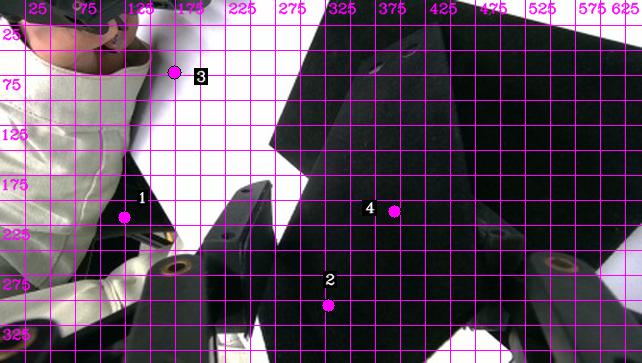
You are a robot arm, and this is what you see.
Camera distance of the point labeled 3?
In this image, the depth of the point labeled 3 is roughly 28.1 centimetres.
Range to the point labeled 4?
The scene depth at the point labeled 4 is 7.6 centimetres.
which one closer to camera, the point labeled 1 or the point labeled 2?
Between the point labeled 1 and the point labeled 2, the one closer to the camera is the point labeled 2.
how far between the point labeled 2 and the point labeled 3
The distance of the point labeled 2 from the point labeled 3 is about 27.0 centimetres.
